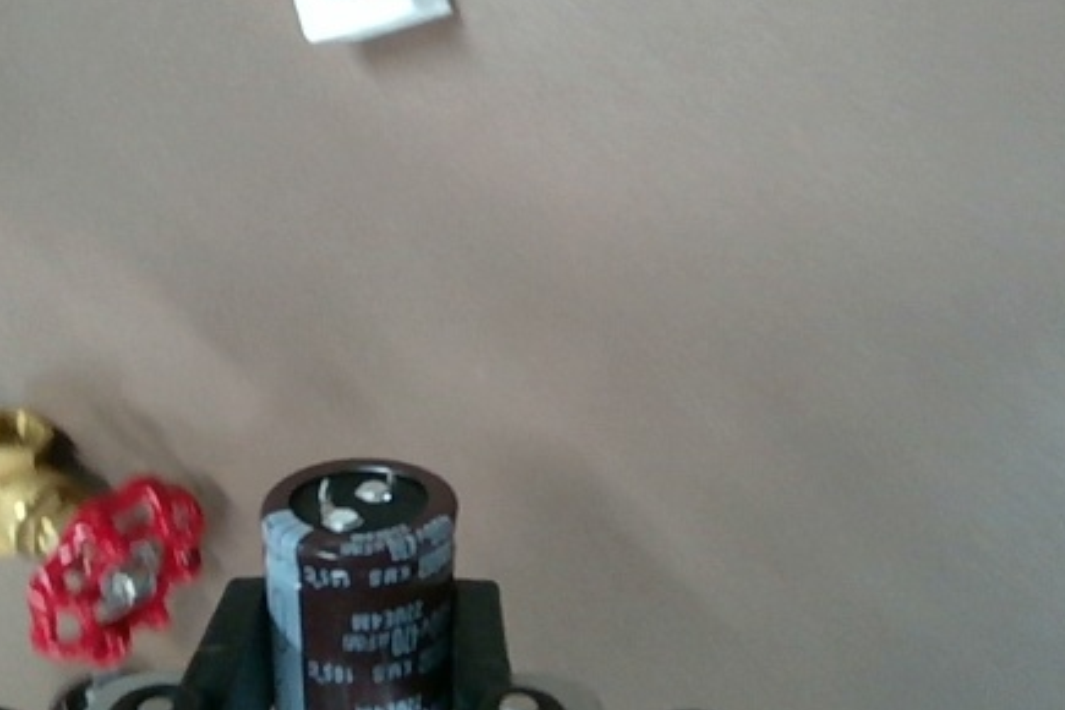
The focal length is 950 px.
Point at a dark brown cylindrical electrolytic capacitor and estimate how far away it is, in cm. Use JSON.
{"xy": [358, 532], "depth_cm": 13.8}
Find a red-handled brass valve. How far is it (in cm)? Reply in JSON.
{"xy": [113, 566], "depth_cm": 22.6}
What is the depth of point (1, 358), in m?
0.271
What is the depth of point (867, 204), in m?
0.200
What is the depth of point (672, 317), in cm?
21.6
